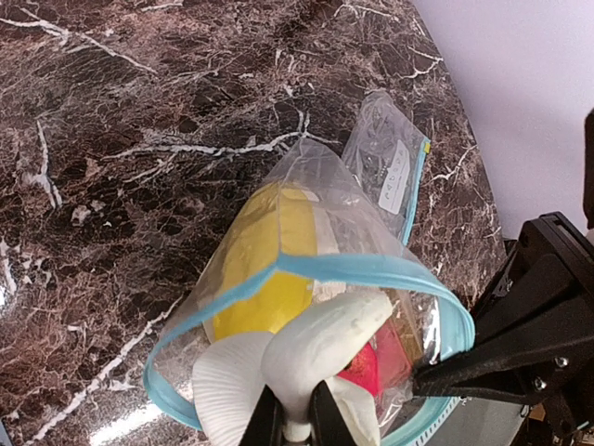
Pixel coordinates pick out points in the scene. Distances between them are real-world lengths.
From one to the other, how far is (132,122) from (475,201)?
0.516 m

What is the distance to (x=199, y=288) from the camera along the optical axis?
229 millimetres

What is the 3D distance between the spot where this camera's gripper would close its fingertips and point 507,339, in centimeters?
7.9

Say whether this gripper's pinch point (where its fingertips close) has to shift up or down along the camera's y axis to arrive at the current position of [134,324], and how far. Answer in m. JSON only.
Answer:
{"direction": "down", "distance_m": 0.020}

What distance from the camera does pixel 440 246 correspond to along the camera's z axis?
40.8 centimetres

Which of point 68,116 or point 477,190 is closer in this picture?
point 68,116

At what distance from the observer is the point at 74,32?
19.5 cm

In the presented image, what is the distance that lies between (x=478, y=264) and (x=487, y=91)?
335 millimetres

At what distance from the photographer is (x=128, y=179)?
21.8 cm

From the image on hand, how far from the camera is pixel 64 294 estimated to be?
0.184 metres

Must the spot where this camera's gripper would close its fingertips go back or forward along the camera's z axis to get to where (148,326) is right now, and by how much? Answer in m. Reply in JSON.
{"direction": "forward", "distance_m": 0.121}

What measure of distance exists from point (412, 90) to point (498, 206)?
1.134ft

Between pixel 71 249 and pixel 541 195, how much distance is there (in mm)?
728

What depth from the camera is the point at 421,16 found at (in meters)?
0.514

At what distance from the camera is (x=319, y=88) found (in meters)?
0.324

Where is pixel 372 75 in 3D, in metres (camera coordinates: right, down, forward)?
(0.109, -0.193, 0.374)

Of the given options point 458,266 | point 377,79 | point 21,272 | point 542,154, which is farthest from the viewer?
point 542,154

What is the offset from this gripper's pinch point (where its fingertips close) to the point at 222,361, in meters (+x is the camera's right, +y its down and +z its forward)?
(-0.027, -0.003, 0.016)

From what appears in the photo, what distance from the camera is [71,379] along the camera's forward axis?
0.177m

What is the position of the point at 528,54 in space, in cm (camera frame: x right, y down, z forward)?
(44.1, -31.2, 41.1)

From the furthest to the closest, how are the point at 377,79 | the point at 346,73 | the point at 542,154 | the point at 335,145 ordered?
the point at 542,154 > the point at 377,79 > the point at 346,73 > the point at 335,145

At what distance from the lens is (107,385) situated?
19.0 centimetres

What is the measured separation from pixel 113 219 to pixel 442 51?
64.5 centimetres

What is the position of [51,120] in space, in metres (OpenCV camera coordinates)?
(-0.181, -0.079, 0.187)

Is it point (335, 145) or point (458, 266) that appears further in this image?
point (458, 266)

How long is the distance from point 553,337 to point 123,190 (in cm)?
26.5

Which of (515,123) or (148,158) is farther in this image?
(515,123)
